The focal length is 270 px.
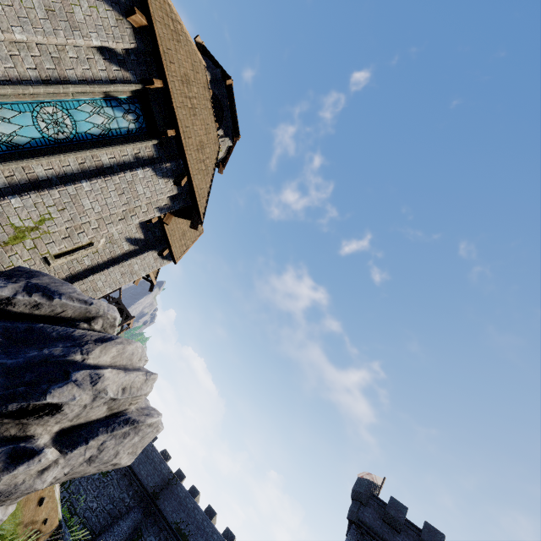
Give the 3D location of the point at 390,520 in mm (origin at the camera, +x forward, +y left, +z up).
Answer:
(20875, -9231, -19277)

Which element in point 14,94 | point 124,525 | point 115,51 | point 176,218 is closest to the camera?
point 14,94

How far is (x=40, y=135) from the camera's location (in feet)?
21.1

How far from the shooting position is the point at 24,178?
20.6 feet

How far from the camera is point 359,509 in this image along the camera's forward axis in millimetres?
21922

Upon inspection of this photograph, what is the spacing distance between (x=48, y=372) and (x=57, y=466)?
2141mm

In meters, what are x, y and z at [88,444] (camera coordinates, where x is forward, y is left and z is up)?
(6.29, 4.24, -4.04)

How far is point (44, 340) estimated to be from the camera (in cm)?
629

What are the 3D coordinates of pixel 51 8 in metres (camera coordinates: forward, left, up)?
(5.79, 4.67, 5.61)

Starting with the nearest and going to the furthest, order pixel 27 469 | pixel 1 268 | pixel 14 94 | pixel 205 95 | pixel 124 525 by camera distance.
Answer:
pixel 27 469
pixel 14 94
pixel 1 268
pixel 205 95
pixel 124 525

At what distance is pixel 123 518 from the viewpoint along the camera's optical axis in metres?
25.5

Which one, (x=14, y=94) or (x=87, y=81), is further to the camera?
(x=87, y=81)

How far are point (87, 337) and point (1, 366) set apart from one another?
5.52ft

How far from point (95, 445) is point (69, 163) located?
6.91 metres

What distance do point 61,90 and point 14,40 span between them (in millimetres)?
993

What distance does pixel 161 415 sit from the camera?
311 inches

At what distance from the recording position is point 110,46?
6812 millimetres

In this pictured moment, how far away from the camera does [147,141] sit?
800cm

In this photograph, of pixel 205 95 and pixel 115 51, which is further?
pixel 205 95

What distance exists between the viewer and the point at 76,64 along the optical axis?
647cm

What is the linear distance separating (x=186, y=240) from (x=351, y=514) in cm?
2521

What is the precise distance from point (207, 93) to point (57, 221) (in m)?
7.51

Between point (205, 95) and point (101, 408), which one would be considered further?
point (205, 95)
